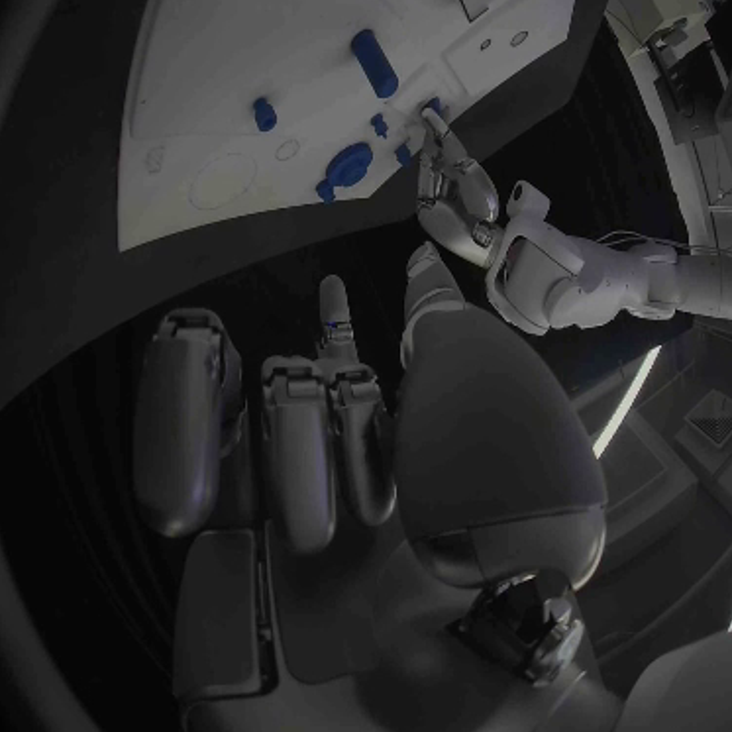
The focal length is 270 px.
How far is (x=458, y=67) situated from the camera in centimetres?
18.3

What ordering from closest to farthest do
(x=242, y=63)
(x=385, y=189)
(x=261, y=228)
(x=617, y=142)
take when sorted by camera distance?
(x=242, y=63) → (x=261, y=228) → (x=385, y=189) → (x=617, y=142)

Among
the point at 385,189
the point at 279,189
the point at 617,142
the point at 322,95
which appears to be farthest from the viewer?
the point at 617,142

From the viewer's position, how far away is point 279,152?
20.2cm

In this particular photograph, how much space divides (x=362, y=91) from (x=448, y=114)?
168mm

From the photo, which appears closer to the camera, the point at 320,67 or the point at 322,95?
the point at 320,67

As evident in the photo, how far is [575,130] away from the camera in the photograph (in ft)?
2.62

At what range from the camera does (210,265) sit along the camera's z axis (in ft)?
1.04

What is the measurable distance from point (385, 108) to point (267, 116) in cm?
15.6

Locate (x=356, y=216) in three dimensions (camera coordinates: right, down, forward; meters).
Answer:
(-0.024, -0.248, 0.512)

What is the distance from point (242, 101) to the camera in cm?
11.6

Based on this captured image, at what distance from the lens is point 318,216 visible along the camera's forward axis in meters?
0.40

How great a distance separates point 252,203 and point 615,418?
6.316 feet

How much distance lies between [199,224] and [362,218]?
0.39 meters

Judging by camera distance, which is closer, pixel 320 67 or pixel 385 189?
pixel 320 67

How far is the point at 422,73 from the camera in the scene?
0.589 ft

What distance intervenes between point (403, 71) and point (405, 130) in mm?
111

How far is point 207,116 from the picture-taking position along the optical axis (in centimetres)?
11.0

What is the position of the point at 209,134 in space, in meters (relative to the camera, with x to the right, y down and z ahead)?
(-0.103, -0.111, 0.123)

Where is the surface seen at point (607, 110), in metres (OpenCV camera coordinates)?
(1.158, -0.987, 0.668)

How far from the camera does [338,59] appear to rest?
0.12 metres

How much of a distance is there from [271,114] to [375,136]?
182 mm

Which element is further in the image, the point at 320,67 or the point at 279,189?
the point at 279,189
